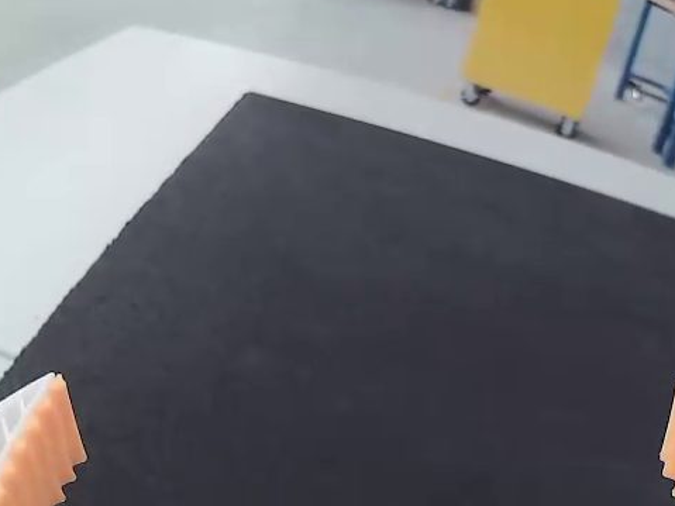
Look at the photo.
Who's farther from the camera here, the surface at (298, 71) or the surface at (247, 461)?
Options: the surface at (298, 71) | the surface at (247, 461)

the surface at (298, 71)

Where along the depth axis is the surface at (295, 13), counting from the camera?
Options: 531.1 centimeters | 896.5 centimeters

531.1 centimeters

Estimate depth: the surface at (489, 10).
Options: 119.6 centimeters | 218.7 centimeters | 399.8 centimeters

399.8 centimeters

